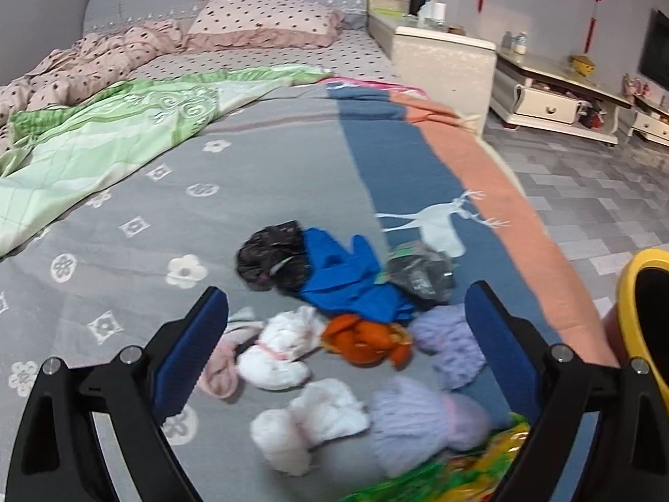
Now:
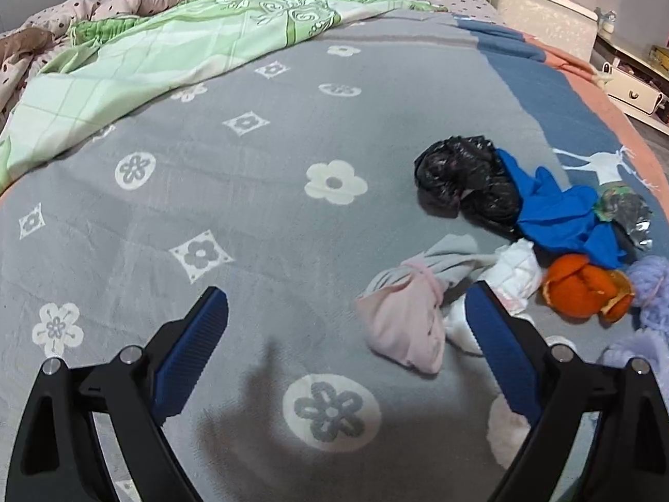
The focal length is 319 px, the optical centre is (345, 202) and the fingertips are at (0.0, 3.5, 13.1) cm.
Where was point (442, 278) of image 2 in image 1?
[226, 339]
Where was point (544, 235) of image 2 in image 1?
[324, 300]
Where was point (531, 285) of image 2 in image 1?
[299, 341]
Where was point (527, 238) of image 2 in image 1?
[311, 303]
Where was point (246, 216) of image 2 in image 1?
[131, 300]
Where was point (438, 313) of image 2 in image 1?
[232, 361]
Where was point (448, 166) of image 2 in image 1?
[251, 254]
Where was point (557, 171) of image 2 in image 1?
[374, 235]
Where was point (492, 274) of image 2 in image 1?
[265, 334]
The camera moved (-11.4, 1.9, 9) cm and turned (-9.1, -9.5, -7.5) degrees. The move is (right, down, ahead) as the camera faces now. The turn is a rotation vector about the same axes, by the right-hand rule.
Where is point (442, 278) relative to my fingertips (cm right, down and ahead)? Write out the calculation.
Same point in image 1: (226, 339)
Lens distortion: too large to triangulate
Depth by eye ≈ 15.4 cm
Right of the camera ≈ 5.0 cm
Down from the camera ≈ 3.9 cm
Offset = (right, down, depth) - fingertips = (5.0, 3.9, 15.4) - (0.0, 3.5, 13.1) = (5.0, 0.4, 2.3) cm
Between the fingers? no
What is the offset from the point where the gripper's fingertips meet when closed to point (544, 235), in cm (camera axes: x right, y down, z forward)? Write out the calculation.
Same point in image 1: (324, 300)
Lens distortion: too large to triangulate
Depth by eye ≈ 18.0 cm
Right of the camera ≈ 13.2 cm
Down from the camera ≈ 2.2 cm
Offset = (right, down, depth) - fingertips = (13.2, 2.2, 18.0) - (0.0, 3.5, 13.1) = (13.2, -1.3, 4.9) cm
Between the fingers? no
